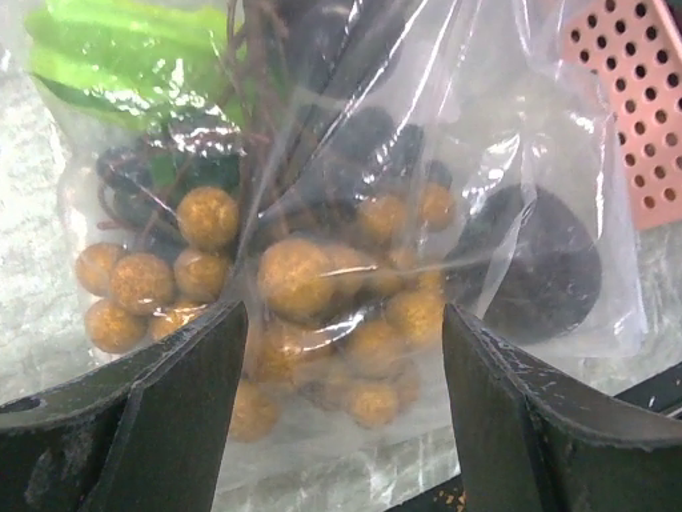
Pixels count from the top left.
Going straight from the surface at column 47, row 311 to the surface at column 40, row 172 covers 6cm.
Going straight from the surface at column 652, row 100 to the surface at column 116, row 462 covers 33cm.
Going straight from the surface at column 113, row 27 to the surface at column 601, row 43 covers 28cm.
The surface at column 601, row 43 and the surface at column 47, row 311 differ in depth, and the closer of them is the surface at column 47, row 311.
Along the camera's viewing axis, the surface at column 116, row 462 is 8cm out.
